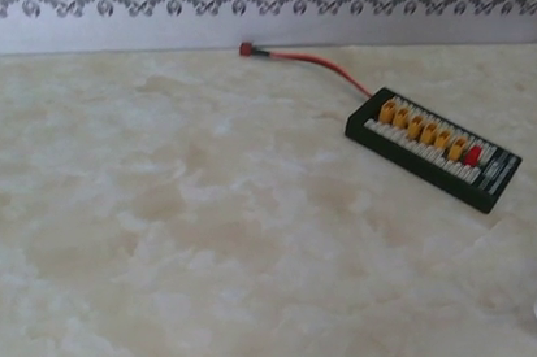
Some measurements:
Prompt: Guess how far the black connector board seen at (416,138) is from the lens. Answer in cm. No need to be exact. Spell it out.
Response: Forty-four centimetres

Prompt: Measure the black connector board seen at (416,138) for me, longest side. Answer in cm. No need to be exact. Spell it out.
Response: Fourteen centimetres

